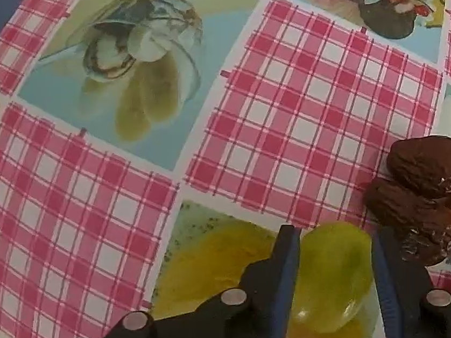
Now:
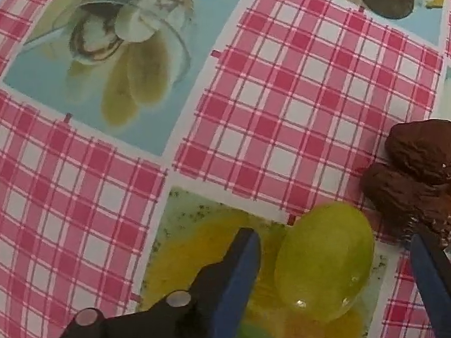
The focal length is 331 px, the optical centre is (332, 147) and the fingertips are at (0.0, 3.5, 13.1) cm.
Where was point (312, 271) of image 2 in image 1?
[315, 281]
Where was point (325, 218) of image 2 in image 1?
[328, 231]
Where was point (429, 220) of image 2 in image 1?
[428, 232]
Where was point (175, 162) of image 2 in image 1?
[186, 176]
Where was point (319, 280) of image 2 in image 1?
[321, 290]
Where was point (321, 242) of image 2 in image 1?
[323, 253]
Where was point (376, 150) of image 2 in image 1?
[378, 166]
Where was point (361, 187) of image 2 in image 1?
[364, 200]
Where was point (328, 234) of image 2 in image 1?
[329, 245]
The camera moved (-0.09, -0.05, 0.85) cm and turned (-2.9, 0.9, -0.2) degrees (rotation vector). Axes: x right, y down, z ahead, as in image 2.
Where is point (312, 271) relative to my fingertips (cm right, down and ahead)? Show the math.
Same point in image 1: (315, 281)
Lens distortion: too large to triangulate
Depth ≈ 11.9 cm
Right of the camera ≈ -0.7 cm
Down from the camera ≈ 4.7 cm
Offset = (right, down, depth) − fingertips = (-0.7, 4.7, 11.9) − (0.0, 3.5, 13.1) = (-0.7, 1.2, -1.2) cm
Between the fingers? yes
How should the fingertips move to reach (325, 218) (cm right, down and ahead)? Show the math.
Same point in image 1: (328, 231)
Lens distortion: small
With the camera's turn undone = (328, 231) rotated by (2.9, -0.9, 0.2) degrees = (323, 213)
Disparity in y = 213 − 218 = -5 px, too small to triangulate
Depth ≈ 12.7 cm
Right of the camera = (x − centre x) × depth ÷ focal length = (325 − 332) × 12.7 ÷ 331 = -0.3 cm
Down from the camera = (y − centre y) × depth ÷ focal length = (218 − 147) × 12.7 ÷ 331 = 2.7 cm
Offset = (right, down, depth) − fingertips = (-0.3, 2.7, 12.7) − (0.0, 3.5, 13.1) = (-0.3, -0.8, -0.4) cm
Between the fingers? yes
